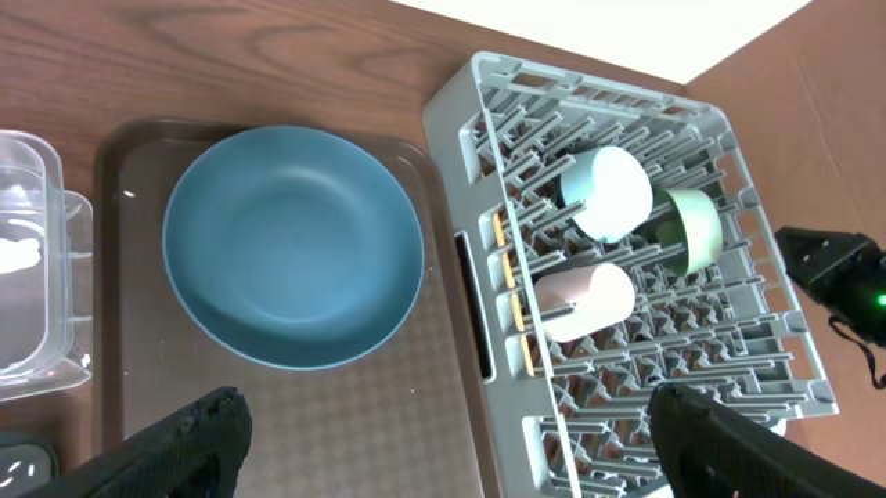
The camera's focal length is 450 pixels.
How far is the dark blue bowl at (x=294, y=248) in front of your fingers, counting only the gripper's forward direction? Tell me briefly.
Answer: Something like 11.2 inches.
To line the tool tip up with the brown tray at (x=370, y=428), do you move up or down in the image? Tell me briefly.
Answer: Looks like down.
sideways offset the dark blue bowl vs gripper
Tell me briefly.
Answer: Something like 5.3 inches left.
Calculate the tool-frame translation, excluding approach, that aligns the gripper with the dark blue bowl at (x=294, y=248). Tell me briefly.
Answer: Move the gripper 5.3 inches left and 4.0 inches down.
